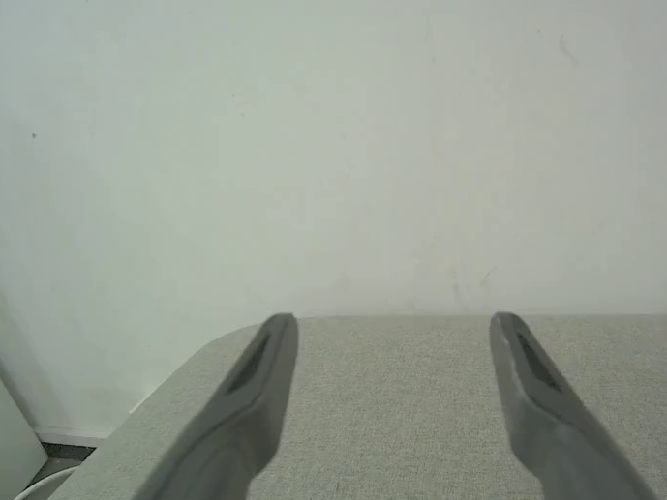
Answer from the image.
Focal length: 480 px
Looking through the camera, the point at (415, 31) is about 41.4 cm away.
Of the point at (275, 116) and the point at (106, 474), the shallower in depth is the point at (106, 474).
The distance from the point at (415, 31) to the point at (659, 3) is 20.1 cm.
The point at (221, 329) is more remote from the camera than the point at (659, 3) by 29.0 cm.
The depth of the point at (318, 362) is 41.3 cm.
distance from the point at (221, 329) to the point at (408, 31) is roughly 42.1 cm
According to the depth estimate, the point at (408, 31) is 41.6 cm from the camera.
